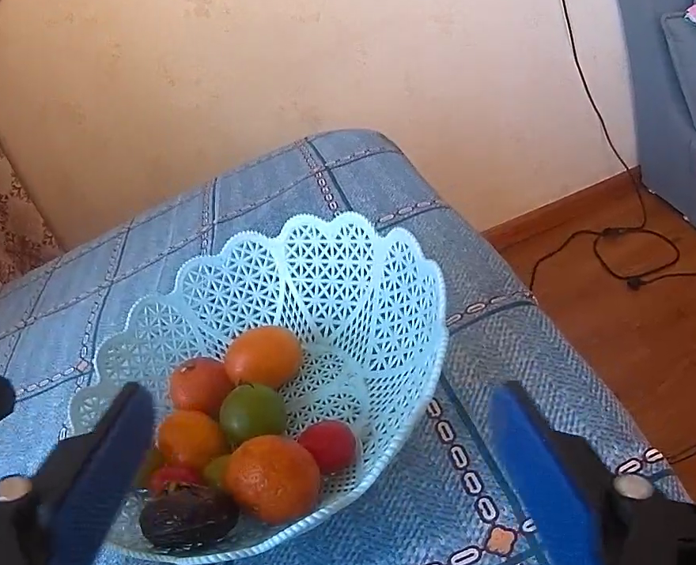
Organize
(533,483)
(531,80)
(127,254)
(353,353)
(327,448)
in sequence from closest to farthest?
(533,483)
(327,448)
(353,353)
(127,254)
(531,80)

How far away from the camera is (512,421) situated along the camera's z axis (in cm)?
10.3

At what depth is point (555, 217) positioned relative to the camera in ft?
4.676

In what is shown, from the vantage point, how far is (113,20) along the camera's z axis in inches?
36.16

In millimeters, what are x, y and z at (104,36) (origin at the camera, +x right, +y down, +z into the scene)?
(-569, -576, 934)

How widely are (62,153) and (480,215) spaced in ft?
3.844

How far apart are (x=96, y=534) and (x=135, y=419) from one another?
0.033 metres

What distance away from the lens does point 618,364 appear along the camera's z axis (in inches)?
39.72

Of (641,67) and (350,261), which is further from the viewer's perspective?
(641,67)

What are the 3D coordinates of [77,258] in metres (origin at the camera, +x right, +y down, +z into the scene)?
(-0.353, -0.029, 0.568)

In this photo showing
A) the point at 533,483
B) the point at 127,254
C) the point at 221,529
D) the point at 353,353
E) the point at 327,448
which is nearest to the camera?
the point at 533,483

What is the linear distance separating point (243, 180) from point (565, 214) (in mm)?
1203

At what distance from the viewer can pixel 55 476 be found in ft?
0.241

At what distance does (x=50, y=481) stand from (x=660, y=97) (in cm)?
151.9

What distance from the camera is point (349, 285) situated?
0.289 m

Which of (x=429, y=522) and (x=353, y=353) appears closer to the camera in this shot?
(x=429, y=522)

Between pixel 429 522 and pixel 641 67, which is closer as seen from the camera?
pixel 429 522

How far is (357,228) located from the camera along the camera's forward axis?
280mm

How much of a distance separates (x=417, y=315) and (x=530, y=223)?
51.71 inches

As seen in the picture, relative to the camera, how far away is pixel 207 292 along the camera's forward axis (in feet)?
1.038

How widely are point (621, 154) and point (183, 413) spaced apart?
1556mm

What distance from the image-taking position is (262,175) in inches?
21.13

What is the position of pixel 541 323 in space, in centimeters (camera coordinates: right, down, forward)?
(10.7, 2.3, 25.5)
